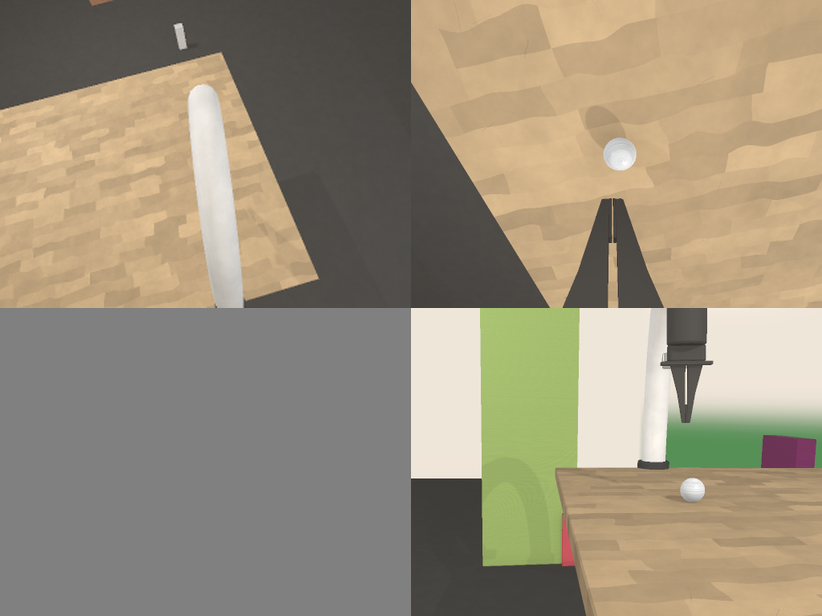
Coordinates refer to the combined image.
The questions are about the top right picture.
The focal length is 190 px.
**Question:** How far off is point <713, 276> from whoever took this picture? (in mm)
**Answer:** roughly 398 mm

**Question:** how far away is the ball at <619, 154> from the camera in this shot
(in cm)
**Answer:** roughly 22.3 cm

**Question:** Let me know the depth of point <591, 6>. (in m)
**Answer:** roughly 0.196 m

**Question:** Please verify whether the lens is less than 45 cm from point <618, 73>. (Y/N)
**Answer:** Y

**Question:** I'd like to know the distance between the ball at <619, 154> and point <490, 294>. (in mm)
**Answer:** roughly 1874 mm

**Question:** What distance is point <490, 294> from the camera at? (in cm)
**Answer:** roughly 140.5 cm

